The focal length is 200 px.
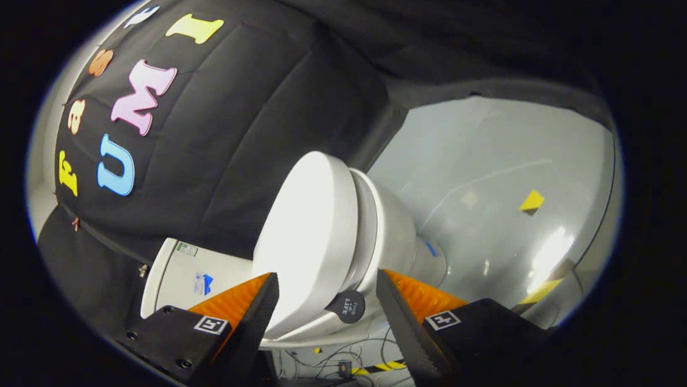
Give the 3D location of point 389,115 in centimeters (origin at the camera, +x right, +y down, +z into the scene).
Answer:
(21.9, -41.3, 87.3)

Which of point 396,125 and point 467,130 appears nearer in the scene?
point 467,130

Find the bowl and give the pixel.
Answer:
(397,238)

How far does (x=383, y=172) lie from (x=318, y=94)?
1.473ft

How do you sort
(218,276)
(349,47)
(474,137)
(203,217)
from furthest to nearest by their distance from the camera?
(203,217)
(349,47)
(474,137)
(218,276)

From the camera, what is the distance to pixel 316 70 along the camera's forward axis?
0.666 metres

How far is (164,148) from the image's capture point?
22.86 inches

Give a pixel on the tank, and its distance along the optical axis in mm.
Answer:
(185, 276), 367 mm

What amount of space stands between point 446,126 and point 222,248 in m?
1.215

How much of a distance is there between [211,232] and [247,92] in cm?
75.7

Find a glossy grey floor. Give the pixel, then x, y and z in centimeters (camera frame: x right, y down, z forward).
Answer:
(484, 163), at (40.8, -9.5, 47.9)

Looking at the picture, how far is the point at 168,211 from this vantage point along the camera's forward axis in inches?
27.85

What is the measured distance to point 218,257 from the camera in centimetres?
49.1

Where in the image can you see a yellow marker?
(531, 201)

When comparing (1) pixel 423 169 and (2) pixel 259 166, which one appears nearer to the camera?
(1) pixel 423 169

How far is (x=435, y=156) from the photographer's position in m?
0.643

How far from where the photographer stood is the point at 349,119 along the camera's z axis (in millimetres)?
820

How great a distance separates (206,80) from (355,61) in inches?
24.04

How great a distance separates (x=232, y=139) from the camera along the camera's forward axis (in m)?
0.687

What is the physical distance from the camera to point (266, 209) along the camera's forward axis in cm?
89.0

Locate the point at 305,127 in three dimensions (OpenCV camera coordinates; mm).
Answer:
(-149, -305, 773)
